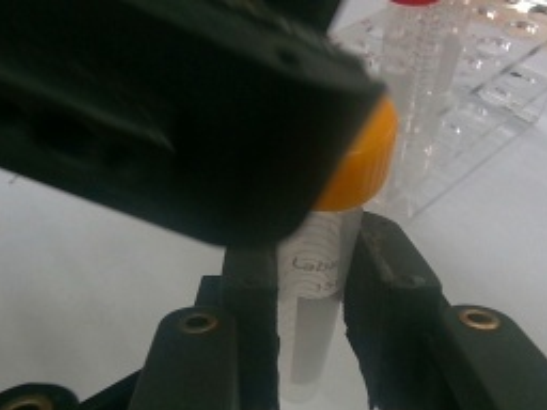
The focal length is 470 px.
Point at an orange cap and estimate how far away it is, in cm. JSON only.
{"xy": [357, 180], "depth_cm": 6.7}
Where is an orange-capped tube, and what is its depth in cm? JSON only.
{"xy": [317, 250], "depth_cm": 8.5}
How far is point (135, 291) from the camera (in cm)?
22.6
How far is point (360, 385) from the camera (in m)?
0.193
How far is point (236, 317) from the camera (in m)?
0.077
